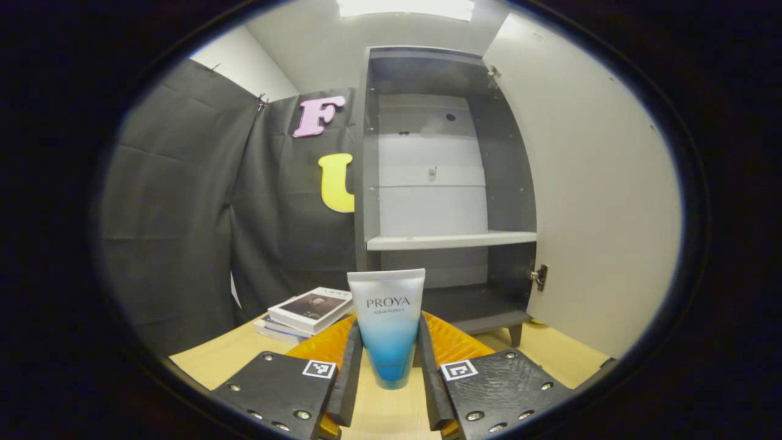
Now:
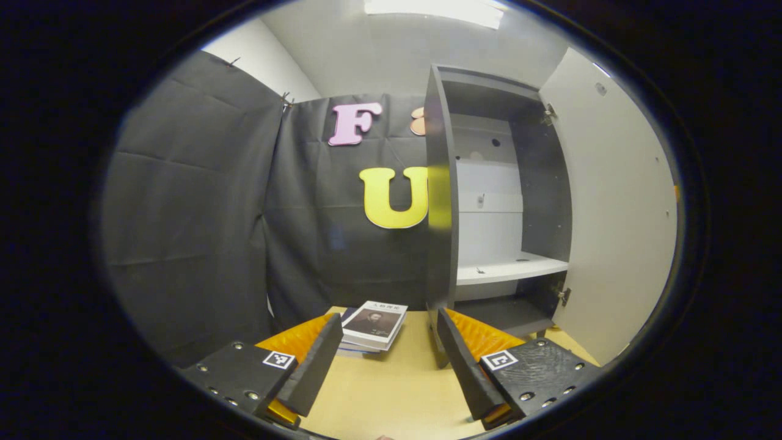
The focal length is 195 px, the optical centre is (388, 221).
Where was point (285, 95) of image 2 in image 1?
[261, 96]
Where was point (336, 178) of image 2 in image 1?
[298, 166]
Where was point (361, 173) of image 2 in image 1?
[320, 160]
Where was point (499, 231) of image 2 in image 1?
[455, 207]
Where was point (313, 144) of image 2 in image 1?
[279, 137]
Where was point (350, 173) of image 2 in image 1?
[310, 161]
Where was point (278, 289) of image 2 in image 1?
[244, 278]
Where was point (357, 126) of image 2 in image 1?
[320, 118]
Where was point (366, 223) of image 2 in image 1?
[322, 207]
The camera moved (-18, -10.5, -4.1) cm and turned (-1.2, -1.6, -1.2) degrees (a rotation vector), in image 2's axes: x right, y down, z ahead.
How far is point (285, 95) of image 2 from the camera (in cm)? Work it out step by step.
Same point in image 1: (261, 96)
Lens distortion: too large to triangulate
Depth: about 99.4 cm
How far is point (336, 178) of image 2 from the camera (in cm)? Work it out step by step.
Same point in image 1: (298, 166)
Lens distortion: too large to triangulate
Depth: about 96.6 cm
